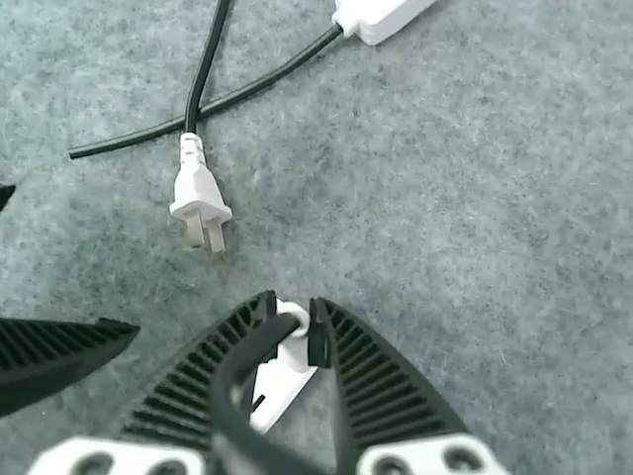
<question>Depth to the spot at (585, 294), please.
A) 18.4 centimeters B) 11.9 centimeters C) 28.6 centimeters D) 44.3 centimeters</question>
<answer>A</answer>
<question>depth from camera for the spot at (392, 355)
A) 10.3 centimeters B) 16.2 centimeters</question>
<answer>A</answer>
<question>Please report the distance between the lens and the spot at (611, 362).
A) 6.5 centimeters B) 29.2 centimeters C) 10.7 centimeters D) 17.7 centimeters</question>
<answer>D</answer>
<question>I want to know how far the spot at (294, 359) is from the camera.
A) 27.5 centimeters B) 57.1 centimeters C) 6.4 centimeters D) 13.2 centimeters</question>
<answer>D</answer>
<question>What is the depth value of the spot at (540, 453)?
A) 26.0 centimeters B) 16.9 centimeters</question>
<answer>B</answer>
